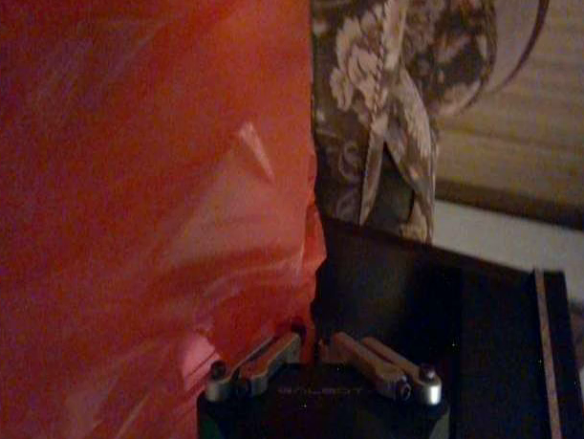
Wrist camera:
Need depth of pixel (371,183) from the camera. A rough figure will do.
That's 40 in.
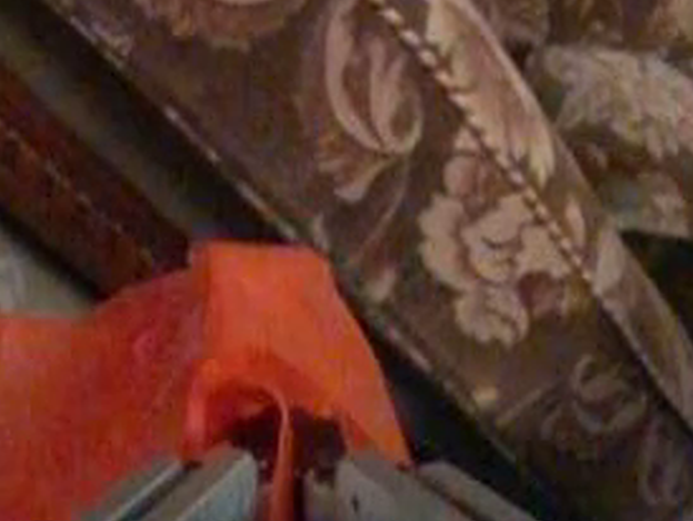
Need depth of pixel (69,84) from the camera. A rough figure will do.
That's 28 in.
